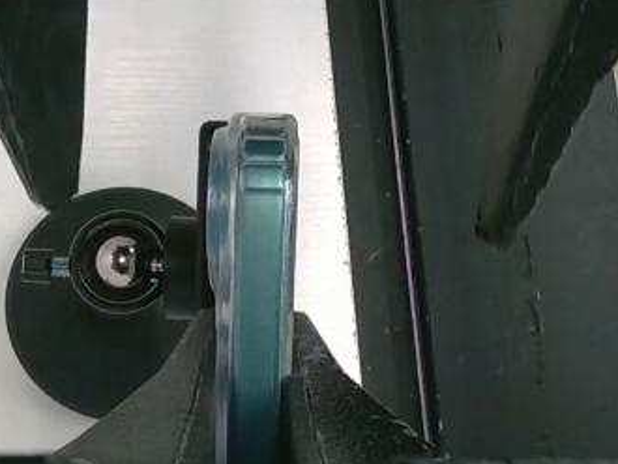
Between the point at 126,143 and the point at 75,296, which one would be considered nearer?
the point at 75,296

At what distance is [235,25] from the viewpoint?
15.47 inches

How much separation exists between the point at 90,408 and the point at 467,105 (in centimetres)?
25.3

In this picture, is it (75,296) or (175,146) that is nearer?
(75,296)

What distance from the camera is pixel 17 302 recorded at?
1.085 ft

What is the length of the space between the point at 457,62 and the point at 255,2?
0.381ft

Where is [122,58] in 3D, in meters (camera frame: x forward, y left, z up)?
(0.375, 0.096, 0.089)

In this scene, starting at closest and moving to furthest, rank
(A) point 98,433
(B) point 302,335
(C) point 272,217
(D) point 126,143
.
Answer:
(A) point 98,433 < (C) point 272,217 < (B) point 302,335 < (D) point 126,143

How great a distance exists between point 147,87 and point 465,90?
17.3 centimetres

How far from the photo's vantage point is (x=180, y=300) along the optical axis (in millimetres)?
194

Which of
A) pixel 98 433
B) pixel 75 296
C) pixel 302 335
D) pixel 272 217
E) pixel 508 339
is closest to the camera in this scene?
pixel 98 433

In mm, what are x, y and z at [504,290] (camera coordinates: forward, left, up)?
(397, -103, -31)

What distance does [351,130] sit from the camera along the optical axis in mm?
400

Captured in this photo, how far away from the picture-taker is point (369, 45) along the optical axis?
1.348 feet

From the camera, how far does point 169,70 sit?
1.248 feet

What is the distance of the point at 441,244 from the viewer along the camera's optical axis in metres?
0.394

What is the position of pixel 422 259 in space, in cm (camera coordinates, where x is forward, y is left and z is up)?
(39.1, -5.9, -1.4)

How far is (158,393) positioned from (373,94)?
0.328 meters

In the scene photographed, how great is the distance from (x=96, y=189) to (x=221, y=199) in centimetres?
26.9

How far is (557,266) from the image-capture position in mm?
405

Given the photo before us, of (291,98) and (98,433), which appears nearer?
(98,433)

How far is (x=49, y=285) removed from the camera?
0.334 m

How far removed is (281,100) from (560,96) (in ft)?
0.946
